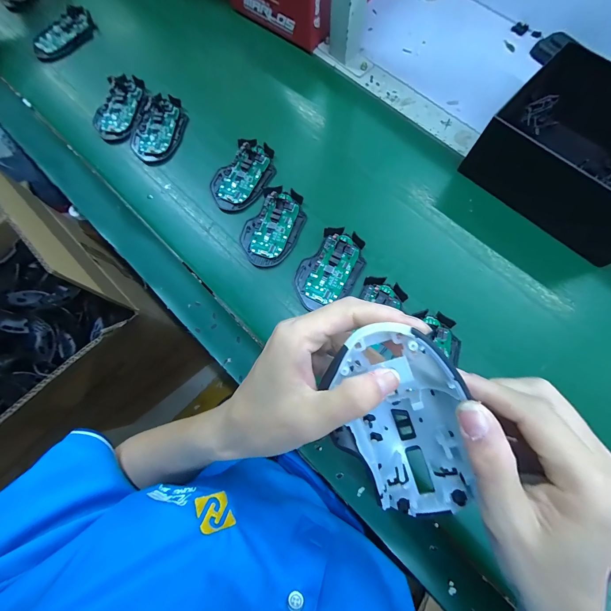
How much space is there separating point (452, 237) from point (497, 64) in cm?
34.3

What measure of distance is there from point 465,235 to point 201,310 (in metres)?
0.365

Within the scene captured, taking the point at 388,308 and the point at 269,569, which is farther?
the point at 269,569

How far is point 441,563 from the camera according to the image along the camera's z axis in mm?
299

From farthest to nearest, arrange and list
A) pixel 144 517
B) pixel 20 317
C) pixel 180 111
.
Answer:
pixel 20 317 → pixel 180 111 → pixel 144 517

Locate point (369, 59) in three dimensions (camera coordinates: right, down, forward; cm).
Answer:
(10.8, -41.2, 48.2)

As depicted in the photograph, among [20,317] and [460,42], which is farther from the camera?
[20,317]

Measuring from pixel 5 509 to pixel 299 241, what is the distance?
13.97 inches

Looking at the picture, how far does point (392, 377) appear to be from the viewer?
0.149 meters

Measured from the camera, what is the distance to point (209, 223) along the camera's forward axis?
1.339 ft

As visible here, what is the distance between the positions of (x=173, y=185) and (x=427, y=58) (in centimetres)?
47.7

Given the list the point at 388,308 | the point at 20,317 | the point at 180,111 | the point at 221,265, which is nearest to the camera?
the point at 388,308

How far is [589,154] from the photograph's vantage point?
0.416 meters

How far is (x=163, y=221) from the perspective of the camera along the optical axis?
415 millimetres

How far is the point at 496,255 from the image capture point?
38.0 cm

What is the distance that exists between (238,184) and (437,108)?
0.339m

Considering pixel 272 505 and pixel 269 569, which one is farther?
pixel 272 505

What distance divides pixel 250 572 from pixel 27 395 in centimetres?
32.5

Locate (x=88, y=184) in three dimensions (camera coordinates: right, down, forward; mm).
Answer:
(-324, -181, 430)

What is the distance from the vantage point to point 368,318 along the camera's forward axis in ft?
0.516

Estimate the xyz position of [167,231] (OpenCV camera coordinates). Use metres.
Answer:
(-0.198, -0.106, 0.413)

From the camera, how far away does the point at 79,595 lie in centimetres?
14.6

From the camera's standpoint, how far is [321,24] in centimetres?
46.3
